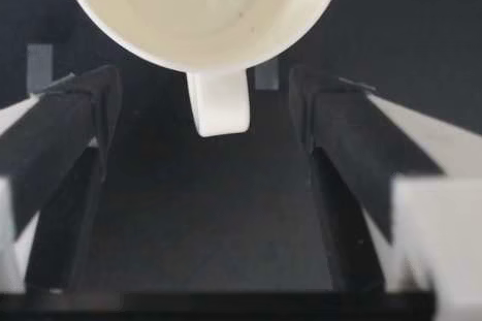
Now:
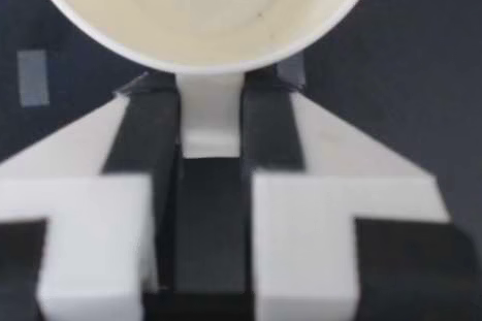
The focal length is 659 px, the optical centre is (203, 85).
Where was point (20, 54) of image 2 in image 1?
[29, 47]
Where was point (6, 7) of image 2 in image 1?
[21, 5]
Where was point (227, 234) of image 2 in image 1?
[202, 218]
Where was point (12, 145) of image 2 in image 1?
hidden
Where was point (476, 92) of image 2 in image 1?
[424, 107]
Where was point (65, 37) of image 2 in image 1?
[71, 35]
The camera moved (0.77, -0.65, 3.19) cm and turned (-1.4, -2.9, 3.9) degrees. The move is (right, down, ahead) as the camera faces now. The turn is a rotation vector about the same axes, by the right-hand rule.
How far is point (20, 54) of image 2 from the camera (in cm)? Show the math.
Match in image 1: (29, 47)
Lens distortion: small
Without the rotation = (29, 47) rotated by (1.4, 2.9, -3.9) degrees = (61, 42)
Disparity in x = 61 - 20 = 41 px
Pixels from centre = 61 - 203 = -142 px
Depth = (focal length × move right - pixels from centre × move ahead) / disparity = (659 × 0.77 - (-142) × 3.19) / 41 = (507.43 - (-452.98)) / 41 = 960.41 / 41 = 23.4 cm
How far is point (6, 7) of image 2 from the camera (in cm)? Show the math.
Match in image 1: (21, 5)
Lens distortion: small
Without the rotation = (21, 5) rotated by (1.4, 2.9, -3.9) degrees = (50, 1)
Disparity in x = 50 - 6 = 44 px
Pixels from centre = 50 - 203 = -153 px
Depth = (focal length × move right - pixels from centre × move ahead) / disparity = (659 × 0.77 - (-153) × 3.19) / 44 = (507.43 - (-488.07)) / 44 = 995.5 / 44 = 22.6 cm
